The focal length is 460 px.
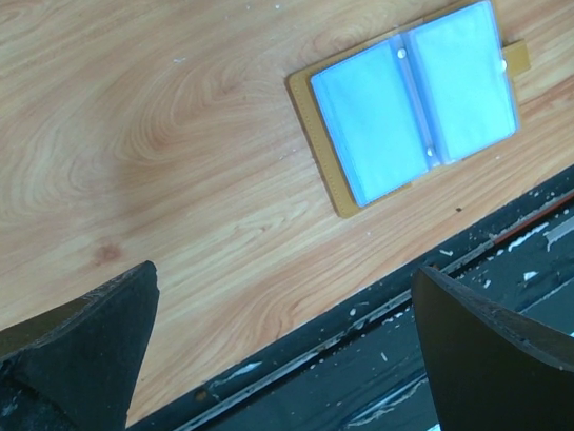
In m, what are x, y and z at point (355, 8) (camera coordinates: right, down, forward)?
(0.044, -0.132, 0.291)

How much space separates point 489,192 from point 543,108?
0.077 metres

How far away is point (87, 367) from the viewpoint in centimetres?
9.7

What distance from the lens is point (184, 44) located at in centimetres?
26.8

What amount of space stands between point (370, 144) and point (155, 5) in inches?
6.13

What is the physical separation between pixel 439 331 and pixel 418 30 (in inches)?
9.03

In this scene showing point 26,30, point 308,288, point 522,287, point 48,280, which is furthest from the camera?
point 522,287

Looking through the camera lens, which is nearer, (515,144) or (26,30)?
(26,30)

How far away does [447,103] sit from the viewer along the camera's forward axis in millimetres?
305

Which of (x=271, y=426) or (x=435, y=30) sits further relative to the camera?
(x=271, y=426)

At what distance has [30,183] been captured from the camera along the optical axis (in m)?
0.262

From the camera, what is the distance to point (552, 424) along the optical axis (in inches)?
2.80

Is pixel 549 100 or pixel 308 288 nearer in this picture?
pixel 308 288

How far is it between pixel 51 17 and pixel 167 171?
0.338ft

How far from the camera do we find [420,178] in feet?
1.091

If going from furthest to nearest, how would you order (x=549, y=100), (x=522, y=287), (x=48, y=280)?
(x=522, y=287) → (x=549, y=100) → (x=48, y=280)

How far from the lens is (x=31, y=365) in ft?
0.245

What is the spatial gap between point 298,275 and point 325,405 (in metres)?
0.113

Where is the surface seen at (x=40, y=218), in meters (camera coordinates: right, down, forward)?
(-0.145, 0.002, 0.268)

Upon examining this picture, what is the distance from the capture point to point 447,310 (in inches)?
4.64

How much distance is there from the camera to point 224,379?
1.098ft

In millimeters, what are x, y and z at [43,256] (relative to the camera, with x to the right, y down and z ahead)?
(-146, 25, 273)

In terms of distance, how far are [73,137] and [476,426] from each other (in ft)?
0.820
